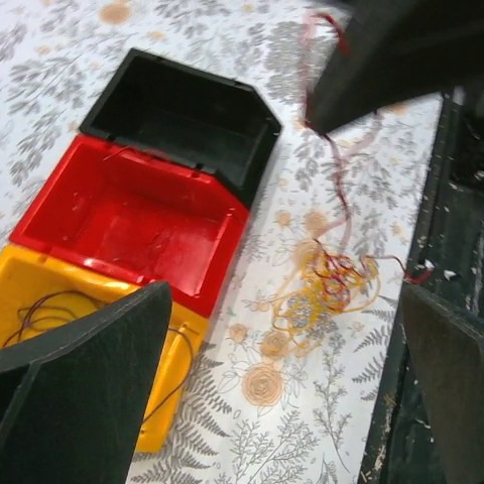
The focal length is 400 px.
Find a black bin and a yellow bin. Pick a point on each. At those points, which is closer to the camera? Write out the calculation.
Black bin: at (211, 125), depth ≈ 48.9 cm
Yellow bin: at (22, 276), depth ≈ 34.7 cm
Depths: 34.7 < 48.9
Closer: yellow bin
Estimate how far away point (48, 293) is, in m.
0.384
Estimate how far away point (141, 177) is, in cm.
40.0
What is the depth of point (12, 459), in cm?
6.8
